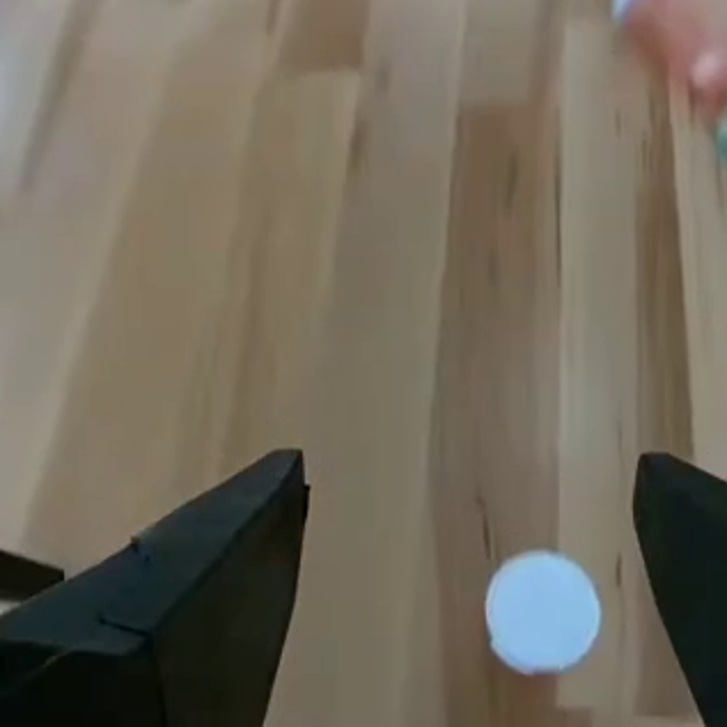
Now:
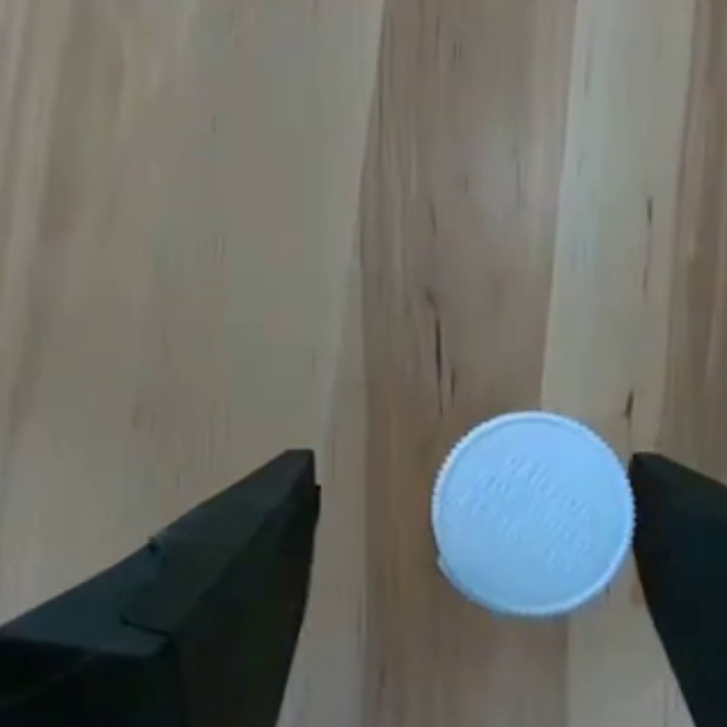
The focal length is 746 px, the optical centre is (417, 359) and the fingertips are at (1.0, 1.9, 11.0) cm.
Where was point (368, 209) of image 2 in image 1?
[435, 434]
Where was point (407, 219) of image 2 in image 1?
[460, 437]
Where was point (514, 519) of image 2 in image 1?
[537, 616]
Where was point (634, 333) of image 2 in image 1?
[617, 514]
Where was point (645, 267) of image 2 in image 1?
[620, 468]
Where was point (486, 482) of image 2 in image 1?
[519, 600]
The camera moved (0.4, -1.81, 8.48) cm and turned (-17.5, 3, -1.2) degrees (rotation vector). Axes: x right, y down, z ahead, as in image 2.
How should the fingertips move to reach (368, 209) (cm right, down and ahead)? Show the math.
Match in image 1: (435, 434)
Lens distortion: small
Without the rotation = (435, 434) rotated by (17.5, -3, 1.2) degrees = (396, 204)
Shift in x = 396 - 368 = 28 px
Pixels from centre = 396 - 417 = -21 px
Depth = (focal length * move right - pixels from centre * move ahead) / shift = (746 * 0.4 - (-21) * 8.48) / 28 = (298.4 - (-178.08)) / 28 = 476.48 / 28 = 17.0 cm
Right of the camera = (x - centre x) * depth / focal length = (368 - 417) * 17.0 / 746 = -1.1 cm
Down from the camera = (y - centre y) * depth / focal length = (209 - 359) * 17.0 / 746 = -3.4 cm
Offset = (right, down, depth) - fingertips = (-1.1, -3.4, 17.0) - (1.0, 1.9, 11.0) = (-2.1, -5.3, 6.0) cm
Would closing now pinch that exact spot? no
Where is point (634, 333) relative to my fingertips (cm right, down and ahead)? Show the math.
Match in image 1: (617, 514)
Lens distortion: small
Without the rotation = (617, 514) rotated by (17.5, -3, 1.2) degrees = (572, 287)
Shift in x = 572 - 634 = -62 px
Pixels from centre = 572 - 417 = 155 px
Depth = (focal length * move right - pixels from centre * move ahead) / shift = (746 * 0.4 - 155 * 8.48) / (-62) = (298.4 - 1314.4) / (-62) = -1016 / (-62) = 16.4 cm
Right of the camera = (x - centre x) * depth / focal length = (634 - 417) * 16.4 / 746 = 4.8 cm
Down from the camera = (y - centre y) * depth / focal length = (333 - 359) * 16.4 / 746 = -0.6 cm
Offset = (right, down, depth) - fingertips = (4.8, -0.6, 16.4) - (1.0, 1.9, 11.0) = (3.8, -2.5, 5.4) cm
Would closing now pinch that exact spot? no
